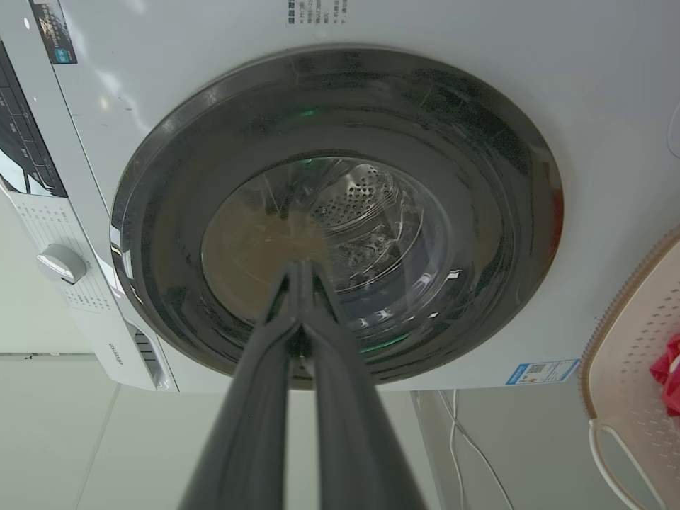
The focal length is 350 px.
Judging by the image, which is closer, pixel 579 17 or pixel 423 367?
pixel 579 17

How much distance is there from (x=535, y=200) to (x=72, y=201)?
0.503 meters

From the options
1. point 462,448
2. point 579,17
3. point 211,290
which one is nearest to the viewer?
point 579,17

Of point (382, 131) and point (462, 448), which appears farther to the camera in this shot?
point (462, 448)

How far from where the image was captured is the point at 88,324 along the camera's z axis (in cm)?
48.3

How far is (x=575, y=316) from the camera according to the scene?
55.0 centimetres

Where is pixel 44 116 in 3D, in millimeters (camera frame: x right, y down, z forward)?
(-302, -143, 317)

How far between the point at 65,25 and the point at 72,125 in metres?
0.092

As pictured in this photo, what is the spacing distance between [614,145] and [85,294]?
665 mm

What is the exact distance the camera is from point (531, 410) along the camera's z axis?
0.812 m

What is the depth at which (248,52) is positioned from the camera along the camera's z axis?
283mm

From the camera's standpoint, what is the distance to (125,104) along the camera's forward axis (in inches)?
12.11

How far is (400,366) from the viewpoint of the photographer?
21.16 inches

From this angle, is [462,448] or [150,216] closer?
[150,216]

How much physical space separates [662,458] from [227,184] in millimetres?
604

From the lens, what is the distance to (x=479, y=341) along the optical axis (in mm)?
496

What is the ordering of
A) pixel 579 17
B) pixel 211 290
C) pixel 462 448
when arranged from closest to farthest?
pixel 579 17, pixel 211 290, pixel 462 448

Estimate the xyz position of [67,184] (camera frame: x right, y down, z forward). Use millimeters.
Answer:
(-309, -81, 359)

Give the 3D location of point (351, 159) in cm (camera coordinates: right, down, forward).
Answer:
(1.0, -9.0, 33.0)

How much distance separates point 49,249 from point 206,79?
1.031ft

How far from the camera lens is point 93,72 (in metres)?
0.294

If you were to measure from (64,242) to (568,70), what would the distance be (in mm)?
581

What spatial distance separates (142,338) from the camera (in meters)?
0.501
